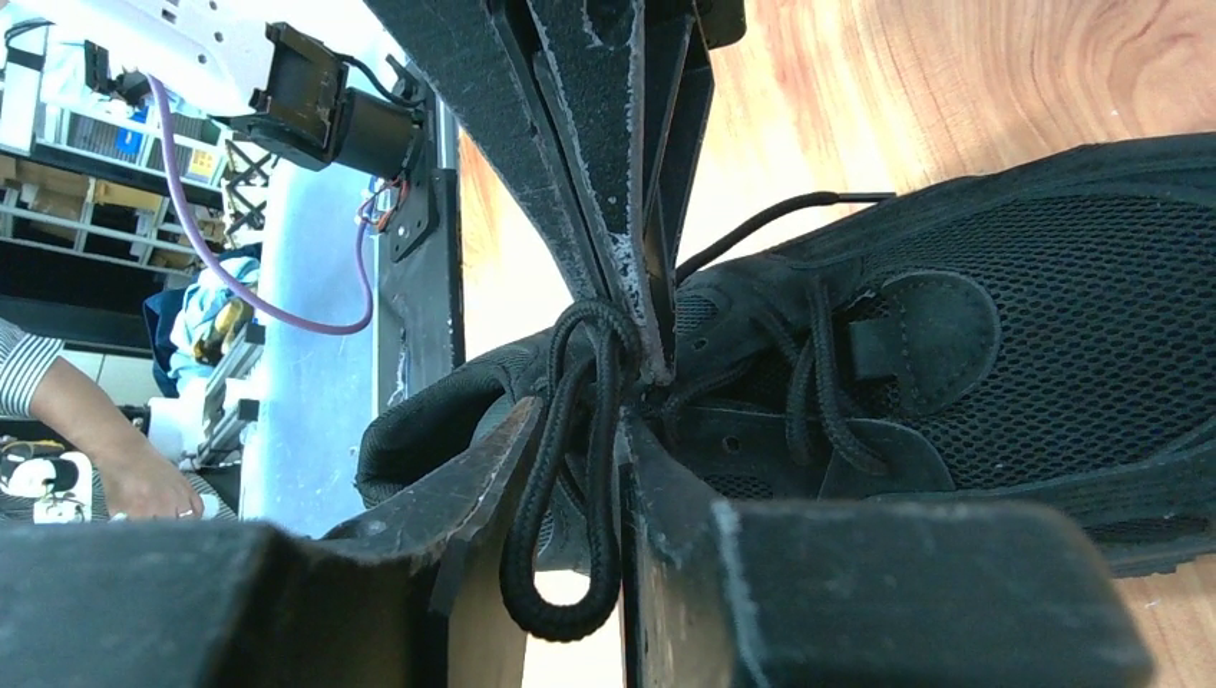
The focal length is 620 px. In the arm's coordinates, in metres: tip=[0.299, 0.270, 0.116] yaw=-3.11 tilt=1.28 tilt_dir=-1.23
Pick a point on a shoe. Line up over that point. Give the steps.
Shoe: pixel (951, 351)
Spot straight below the gripper: (798, 445)
Offset right in the picture: about 0.075 m
Offset up in the picture: about 0.007 m
Picture right, in the arm's axes = (cos(yaw), sin(yaw)) = (cos(-3.11), sin(-3.11)) = (-1.000, -0.032)
Picture up, in the arm's axes = (-sin(yaw), cos(yaw)) = (0.032, -1.000)
Move = offset right * picture right + offset up * picture up = 0.075 * (-1.000, -0.032) + 0.007 * (0.032, -1.000) = (-0.075, -0.009) m
Goal = tip + move = (0.299, 0.270) + (-0.075, -0.009) = (0.224, 0.261) m
Distance to move = sqrt((-0.075)^2 + (-0.009)^2) = 0.076 m
Lined up already (within 0.02 m)? 0.076 >= 0.02, so no
